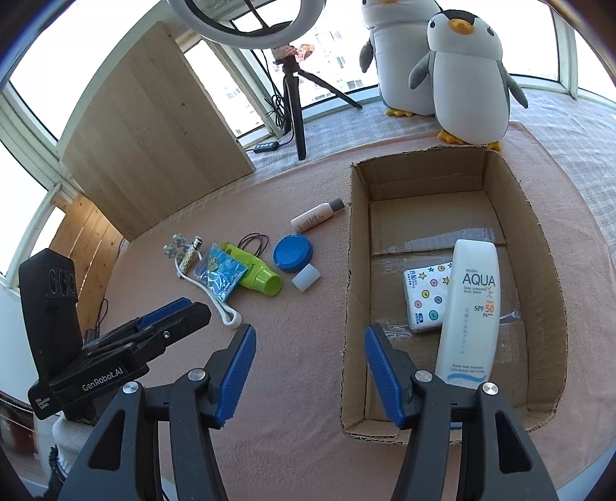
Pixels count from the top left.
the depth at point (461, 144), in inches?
about 11in

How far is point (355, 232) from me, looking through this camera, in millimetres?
about 210mm

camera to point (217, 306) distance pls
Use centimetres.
about 30cm

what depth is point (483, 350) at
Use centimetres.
about 13cm

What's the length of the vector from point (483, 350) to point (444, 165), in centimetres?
about 19cm

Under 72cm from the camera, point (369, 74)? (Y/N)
Y

